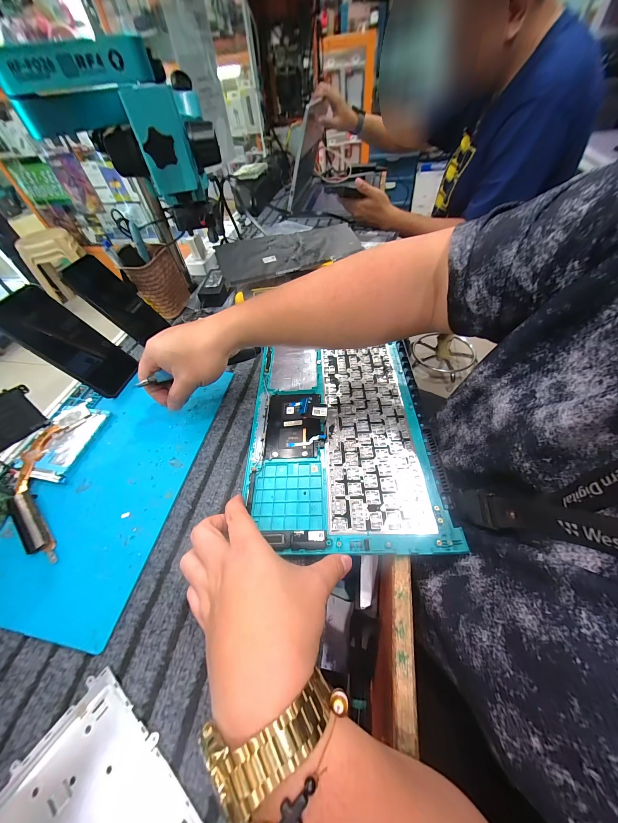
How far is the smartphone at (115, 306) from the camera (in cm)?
46.6
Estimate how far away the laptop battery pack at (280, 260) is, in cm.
59.7
